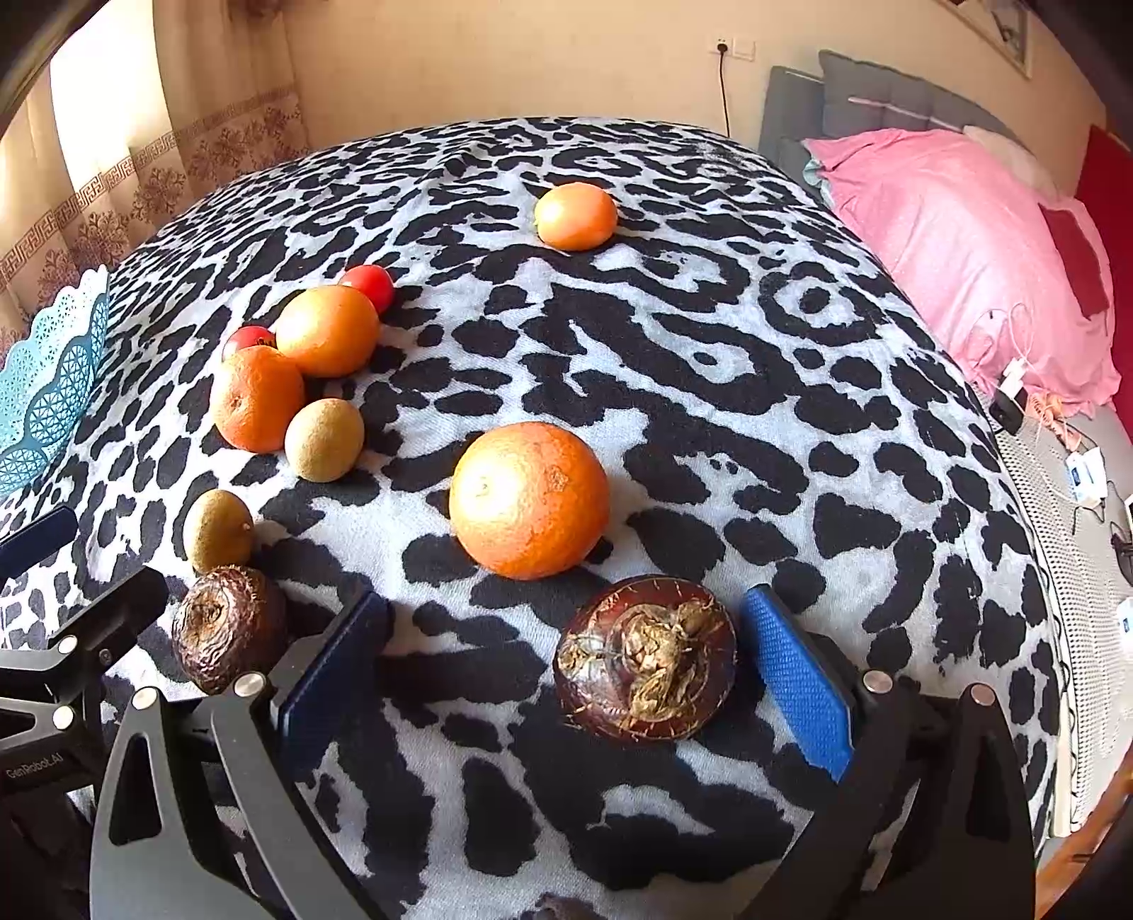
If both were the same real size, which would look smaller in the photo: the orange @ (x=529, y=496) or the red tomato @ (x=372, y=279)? the red tomato
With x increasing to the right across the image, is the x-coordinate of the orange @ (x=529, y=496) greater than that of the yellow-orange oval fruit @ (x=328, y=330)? yes
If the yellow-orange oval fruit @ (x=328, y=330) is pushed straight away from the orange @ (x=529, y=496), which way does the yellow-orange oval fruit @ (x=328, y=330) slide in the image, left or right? left
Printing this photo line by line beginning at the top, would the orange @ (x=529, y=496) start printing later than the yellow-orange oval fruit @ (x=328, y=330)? yes
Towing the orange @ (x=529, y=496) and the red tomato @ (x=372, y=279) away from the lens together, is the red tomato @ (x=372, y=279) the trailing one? no
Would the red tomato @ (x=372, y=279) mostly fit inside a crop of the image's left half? yes
